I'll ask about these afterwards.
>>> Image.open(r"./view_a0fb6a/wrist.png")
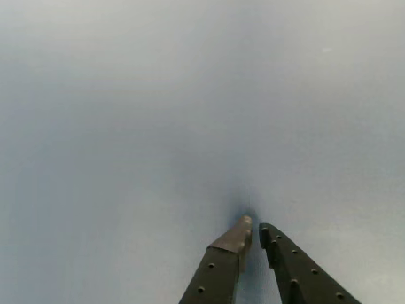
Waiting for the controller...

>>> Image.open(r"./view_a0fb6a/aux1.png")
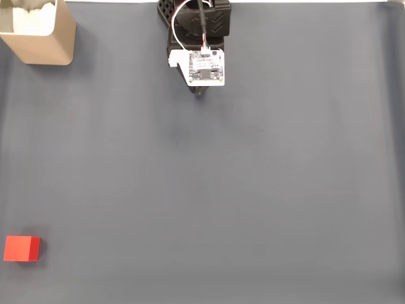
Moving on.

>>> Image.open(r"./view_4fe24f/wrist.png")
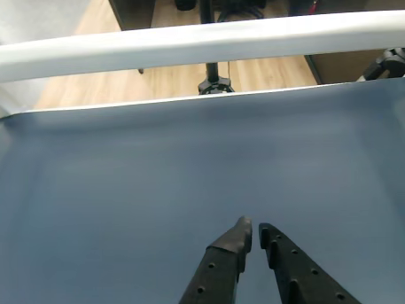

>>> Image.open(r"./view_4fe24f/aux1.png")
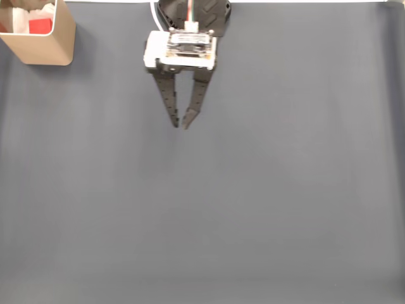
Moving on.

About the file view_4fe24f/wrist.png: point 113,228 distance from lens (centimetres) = 19
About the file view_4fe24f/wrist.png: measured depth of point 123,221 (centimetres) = 19
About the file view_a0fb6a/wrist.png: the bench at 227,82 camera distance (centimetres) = 12
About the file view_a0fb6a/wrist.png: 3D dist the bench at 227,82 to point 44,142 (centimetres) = 11
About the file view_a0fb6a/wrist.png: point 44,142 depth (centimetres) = 14
